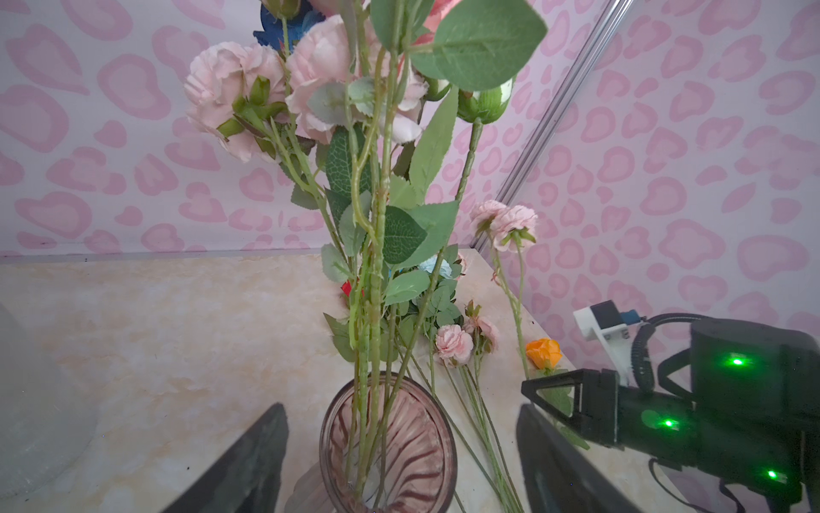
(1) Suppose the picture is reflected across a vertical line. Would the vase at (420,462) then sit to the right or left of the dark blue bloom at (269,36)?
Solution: Left.
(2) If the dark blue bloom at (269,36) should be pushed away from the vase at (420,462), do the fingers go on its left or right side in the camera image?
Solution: Right.
